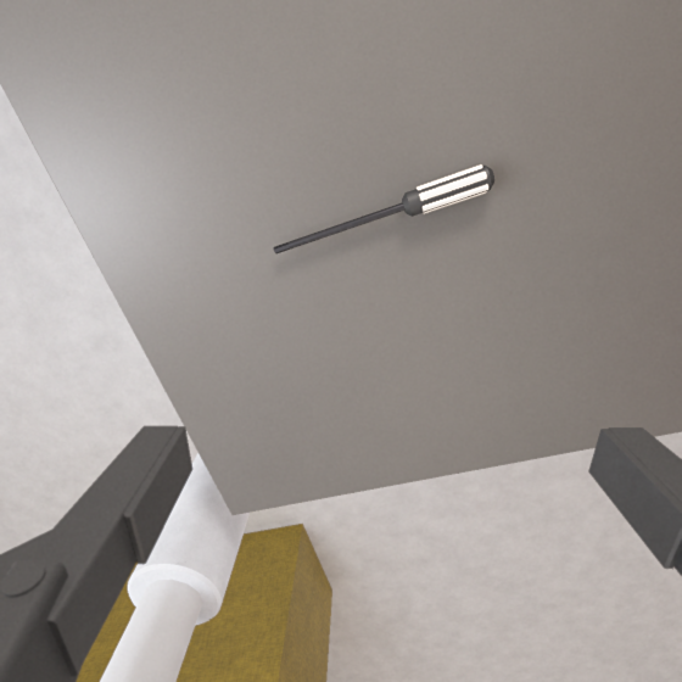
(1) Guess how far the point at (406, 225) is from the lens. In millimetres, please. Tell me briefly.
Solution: 260 mm, roughly.
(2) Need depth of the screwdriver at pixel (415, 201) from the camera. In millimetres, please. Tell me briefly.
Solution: Estimated at 240 mm.
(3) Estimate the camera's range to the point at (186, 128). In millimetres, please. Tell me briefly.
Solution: Around 243 mm.
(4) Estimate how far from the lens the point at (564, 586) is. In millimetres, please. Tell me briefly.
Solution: 1521 mm, roughly.
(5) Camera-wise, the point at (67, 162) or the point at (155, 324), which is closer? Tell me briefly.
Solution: The point at (67, 162) is closest.
